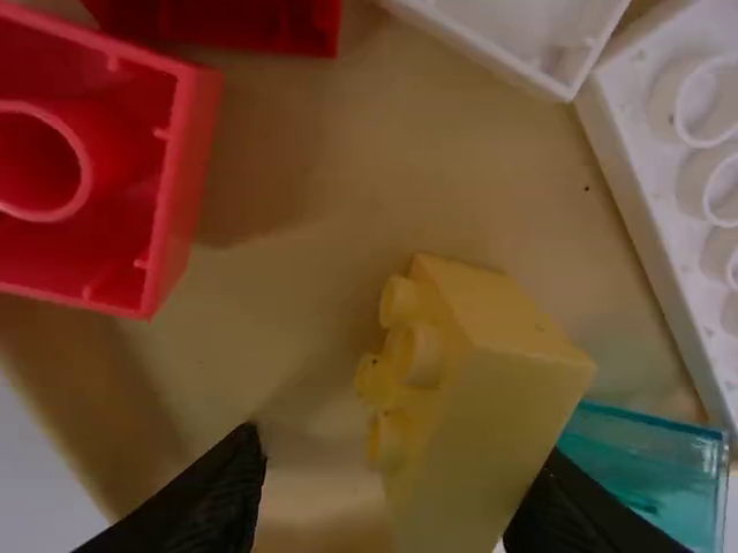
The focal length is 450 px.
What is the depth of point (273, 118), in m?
0.07
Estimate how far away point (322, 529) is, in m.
0.11
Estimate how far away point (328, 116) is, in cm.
7.2
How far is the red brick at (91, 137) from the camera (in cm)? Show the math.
Real size ≈ 3.1 cm
Endpoints: (59, 302), (112, 38)
Apparent size = √((112 - 59)² + (302 - 38)²) = 269 px
Depth = focal length × real size / apparent size = 450 × 3.1 / 269 = 5.2 cm
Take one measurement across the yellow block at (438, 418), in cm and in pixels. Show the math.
Real size ≈ 4.3 cm
Endpoints: (389, 507), (514, 285)
Apparent size = √((514 - 389)² + (507 - 285)²) = 255 px
